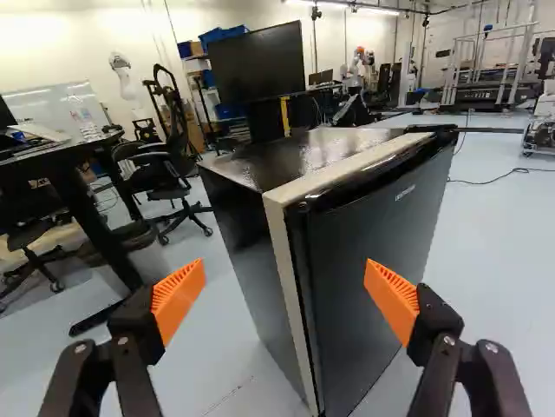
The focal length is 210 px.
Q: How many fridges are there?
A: There is one fridge.
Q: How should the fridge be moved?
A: Keep it upright
Q: If you stretched a string from the office chair at (166, 169) straight to the large screen at (258, 63), how long would it be?
A: Straight-line distance, the office chair at (166, 169) to the large screen at (258, 63): 7.6 feet.
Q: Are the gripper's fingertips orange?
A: Yes, the gripper's fingertips are orange.
Q: Which has the larger distance to the camera, the pale upright strip at (288, 287) or the office chair at (166, 169)?
A: Looking at the pale upright strip at (288, 287) and the office chair at (166, 169), the one further back is the office chair.
